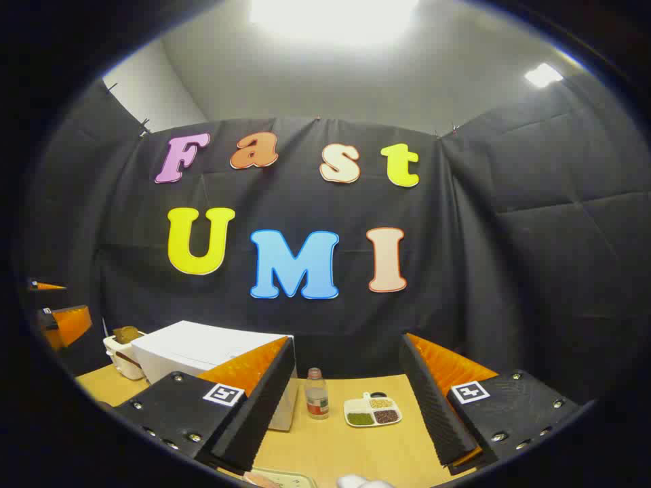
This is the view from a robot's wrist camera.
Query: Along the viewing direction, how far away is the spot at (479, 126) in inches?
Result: 27.3 in
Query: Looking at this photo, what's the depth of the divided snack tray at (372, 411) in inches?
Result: 17.2 in
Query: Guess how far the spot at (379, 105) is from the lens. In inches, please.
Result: 67.4 in
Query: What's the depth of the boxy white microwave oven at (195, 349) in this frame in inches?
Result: 16.6 in
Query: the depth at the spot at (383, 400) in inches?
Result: 19.0 in
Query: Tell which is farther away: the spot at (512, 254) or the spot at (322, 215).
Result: the spot at (322, 215)
